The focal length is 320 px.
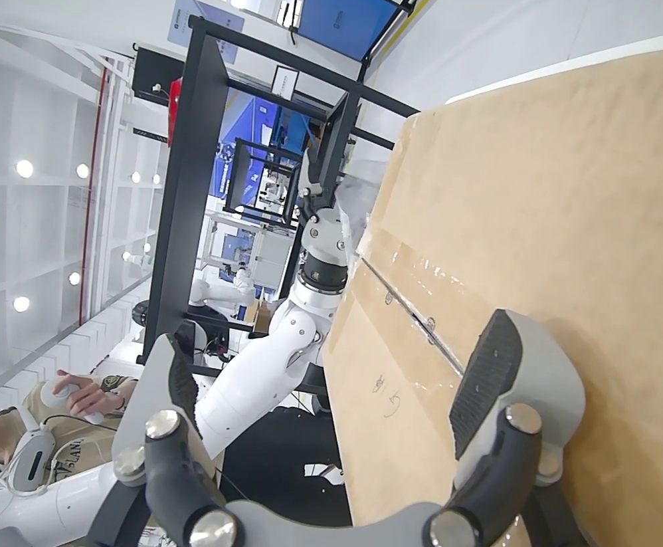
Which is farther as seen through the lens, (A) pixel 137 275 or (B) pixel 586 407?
(A) pixel 137 275

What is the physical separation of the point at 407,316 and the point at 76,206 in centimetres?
607.7

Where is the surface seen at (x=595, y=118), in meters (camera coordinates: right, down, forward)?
(0.084, -0.050, 0.099)

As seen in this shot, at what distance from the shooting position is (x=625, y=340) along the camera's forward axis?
7.5 cm

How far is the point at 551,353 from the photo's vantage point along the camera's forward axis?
80 millimetres

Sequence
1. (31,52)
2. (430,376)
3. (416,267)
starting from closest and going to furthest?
(430,376) → (416,267) → (31,52)

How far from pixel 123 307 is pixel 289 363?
5997 mm

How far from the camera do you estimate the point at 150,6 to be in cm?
334.2

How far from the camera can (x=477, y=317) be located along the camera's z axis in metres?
0.129

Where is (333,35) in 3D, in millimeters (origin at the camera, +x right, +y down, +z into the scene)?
(1, -2639, 3754)

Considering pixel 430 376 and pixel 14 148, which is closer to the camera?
pixel 430 376

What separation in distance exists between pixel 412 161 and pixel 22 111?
517.6 centimetres

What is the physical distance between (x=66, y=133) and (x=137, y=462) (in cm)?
586.2

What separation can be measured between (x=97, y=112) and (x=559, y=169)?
6360 millimetres

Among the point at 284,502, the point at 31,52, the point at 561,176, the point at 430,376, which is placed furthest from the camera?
the point at 31,52

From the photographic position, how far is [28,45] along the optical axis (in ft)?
11.403

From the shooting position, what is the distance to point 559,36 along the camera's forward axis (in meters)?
1.184

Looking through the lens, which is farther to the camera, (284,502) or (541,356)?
(284,502)

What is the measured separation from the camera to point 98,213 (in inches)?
196.74

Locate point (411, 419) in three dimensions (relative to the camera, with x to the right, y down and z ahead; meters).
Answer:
(0.039, 0.075, 0.154)

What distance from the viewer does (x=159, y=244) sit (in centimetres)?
74.8

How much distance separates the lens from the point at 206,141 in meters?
0.879

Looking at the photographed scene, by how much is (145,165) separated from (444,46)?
498.7cm
